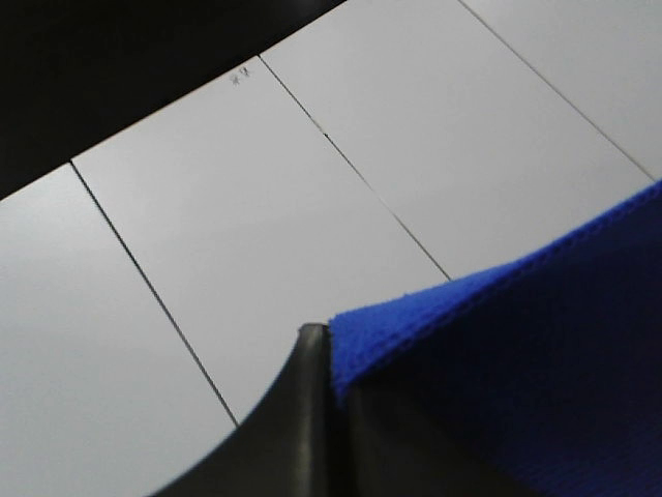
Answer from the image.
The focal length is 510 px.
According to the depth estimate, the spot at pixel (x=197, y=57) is 204.7 centimetres from the camera.
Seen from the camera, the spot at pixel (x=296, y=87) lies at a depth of 94.5 centimetres.
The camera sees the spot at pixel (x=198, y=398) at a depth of 74.5 centimetres.
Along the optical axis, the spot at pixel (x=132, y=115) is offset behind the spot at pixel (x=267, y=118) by 103.5 centimetres.
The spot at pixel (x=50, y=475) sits 70.4 centimetres from the camera.
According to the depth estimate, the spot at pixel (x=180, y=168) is 87.8 centimetres from the camera.
